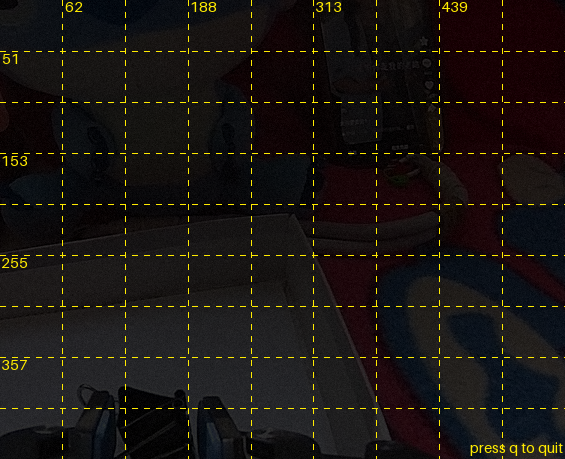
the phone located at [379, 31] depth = 31.3 cm
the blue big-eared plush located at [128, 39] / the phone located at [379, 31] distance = 16.5 cm
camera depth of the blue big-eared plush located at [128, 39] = 20.6 cm
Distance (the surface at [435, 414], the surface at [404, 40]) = 22.2 cm
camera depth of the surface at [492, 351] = 20.7 cm
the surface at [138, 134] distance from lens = 24.2 cm
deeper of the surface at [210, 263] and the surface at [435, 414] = The surface at [210, 263]
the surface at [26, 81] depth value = 22.6 cm
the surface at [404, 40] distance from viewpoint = 31.7 cm
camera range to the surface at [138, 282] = 22.3 cm
